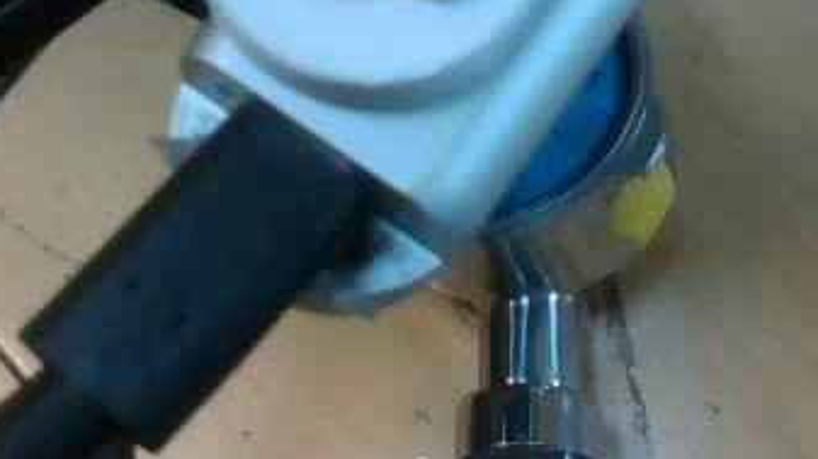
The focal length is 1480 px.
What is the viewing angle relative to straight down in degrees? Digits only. 26
